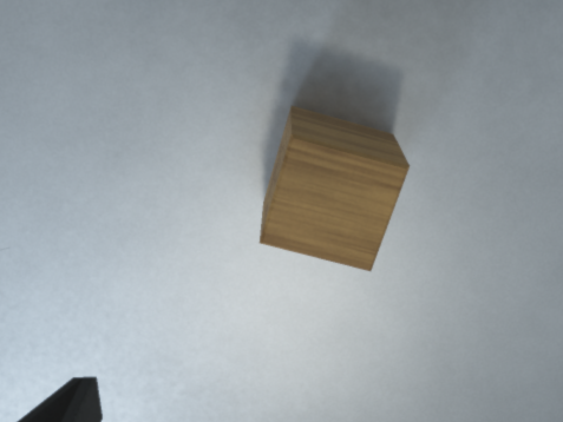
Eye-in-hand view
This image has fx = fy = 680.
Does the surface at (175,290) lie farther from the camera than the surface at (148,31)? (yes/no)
yes
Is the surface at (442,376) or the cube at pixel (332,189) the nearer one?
the cube at pixel (332,189)
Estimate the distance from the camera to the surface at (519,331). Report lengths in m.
0.217 m
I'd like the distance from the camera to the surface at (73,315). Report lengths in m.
0.216 m
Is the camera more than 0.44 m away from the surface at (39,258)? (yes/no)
no
